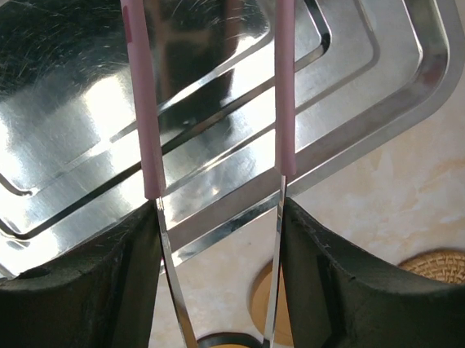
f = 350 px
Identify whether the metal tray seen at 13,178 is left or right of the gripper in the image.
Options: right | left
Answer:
left
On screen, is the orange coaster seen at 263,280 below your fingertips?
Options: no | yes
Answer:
yes
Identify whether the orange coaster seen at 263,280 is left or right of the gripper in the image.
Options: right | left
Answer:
right
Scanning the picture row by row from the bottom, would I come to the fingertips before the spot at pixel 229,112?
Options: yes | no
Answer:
yes
